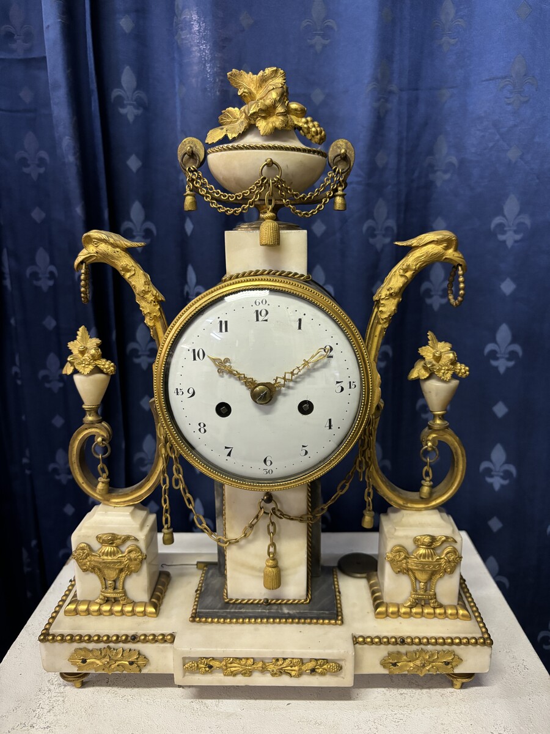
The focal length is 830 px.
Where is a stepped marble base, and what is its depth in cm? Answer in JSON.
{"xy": [263, 643], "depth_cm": 62.9}
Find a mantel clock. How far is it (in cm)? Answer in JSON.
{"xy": [264, 450], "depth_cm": 62.2}
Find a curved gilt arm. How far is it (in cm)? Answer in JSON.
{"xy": [374, 340], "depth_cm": 64.8}
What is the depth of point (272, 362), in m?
0.609
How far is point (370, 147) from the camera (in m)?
0.765
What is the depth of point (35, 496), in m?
0.870
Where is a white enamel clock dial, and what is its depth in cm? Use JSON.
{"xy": [260, 370], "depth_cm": 61.0}
